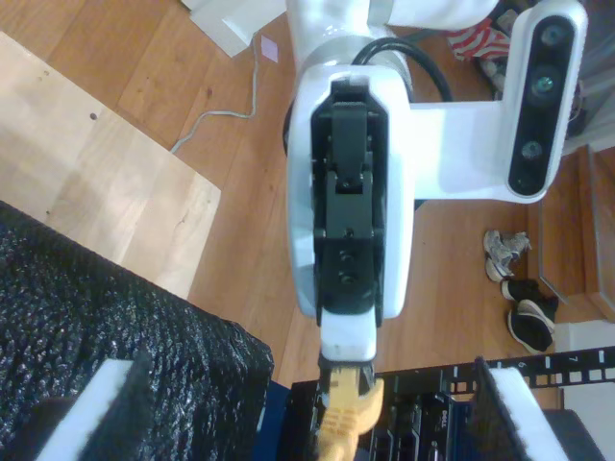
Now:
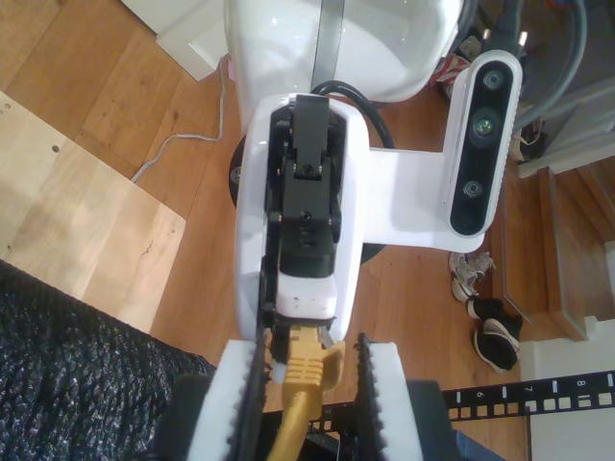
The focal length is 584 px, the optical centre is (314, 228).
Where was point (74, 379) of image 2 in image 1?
[113, 342]
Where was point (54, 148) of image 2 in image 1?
[91, 115]
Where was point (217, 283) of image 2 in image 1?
[250, 260]
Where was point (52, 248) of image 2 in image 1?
[90, 215]
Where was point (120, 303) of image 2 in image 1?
[158, 269]
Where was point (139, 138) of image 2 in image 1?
[173, 115]
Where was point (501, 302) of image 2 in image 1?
[536, 283]
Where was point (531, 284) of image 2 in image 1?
[569, 265]
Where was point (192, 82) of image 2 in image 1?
[226, 58]
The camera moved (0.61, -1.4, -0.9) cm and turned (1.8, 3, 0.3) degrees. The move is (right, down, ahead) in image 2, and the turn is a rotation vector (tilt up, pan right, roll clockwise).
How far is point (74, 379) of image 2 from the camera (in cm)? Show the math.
In image 1: (113, 342)
Lens distortion: small
With the camera's turn undone = (113, 342) rotated by (-1.8, -3, -0.3) degrees = (77, 365)
Parallax in y = 365 - 379 = -14 px
Pixels from centre = 365 - 228 = 137 px
Depth = (focal length × move down - pixels from centre × move ahead) / parallax = (584 × (-1.4) - 137 × (-0.9)) / (-14) = (-817.6 - (-123.3)) / (-14) = -694.3 / (-14) = 49.6 cm
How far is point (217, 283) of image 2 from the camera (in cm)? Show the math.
In image 1: (250, 260)
Lens distortion: small
With the camera's turn undone = (250, 260) rotated by (-1.8, -3, -0.3) degrees = (219, 279)
Parallax in y = 279 - 283 = -4 px, too small to triangulate
Estimated depth ≈ 176.6 cm
